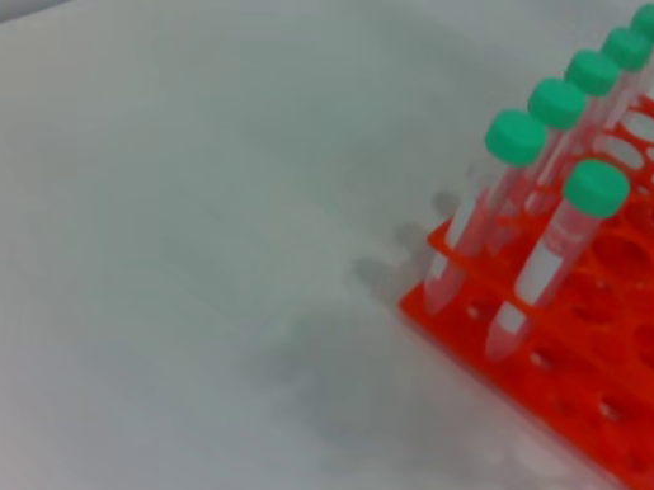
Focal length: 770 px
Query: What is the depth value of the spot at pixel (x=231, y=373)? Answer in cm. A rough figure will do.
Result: 32 centimetres
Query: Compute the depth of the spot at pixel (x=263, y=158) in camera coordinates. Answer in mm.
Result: 422 millimetres
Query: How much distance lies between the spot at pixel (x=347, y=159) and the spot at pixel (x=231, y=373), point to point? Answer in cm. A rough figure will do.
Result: 16 centimetres
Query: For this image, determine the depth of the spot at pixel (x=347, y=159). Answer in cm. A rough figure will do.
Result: 44 centimetres
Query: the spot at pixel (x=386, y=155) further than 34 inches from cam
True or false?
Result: false
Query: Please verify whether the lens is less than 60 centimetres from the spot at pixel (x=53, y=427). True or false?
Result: true
